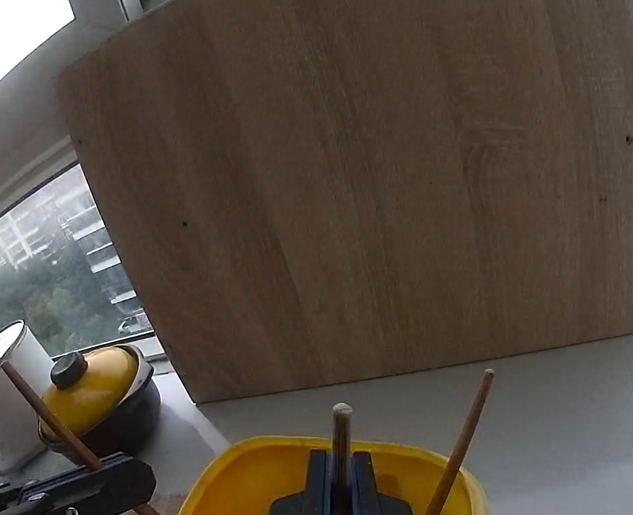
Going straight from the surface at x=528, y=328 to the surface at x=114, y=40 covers 0.480 meters.
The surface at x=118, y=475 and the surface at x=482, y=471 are 0.276 meters apart.
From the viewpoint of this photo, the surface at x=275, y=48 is 0.311 meters away.
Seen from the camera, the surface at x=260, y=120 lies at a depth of 0.336 meters.
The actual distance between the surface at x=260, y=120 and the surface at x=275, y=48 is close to 0.064 meters.
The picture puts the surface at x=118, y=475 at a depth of 0.127 meters.
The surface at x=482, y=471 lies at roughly 0.282 meters from the camera.
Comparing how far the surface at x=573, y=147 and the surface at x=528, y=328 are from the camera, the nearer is the surface at x=573, y=147.
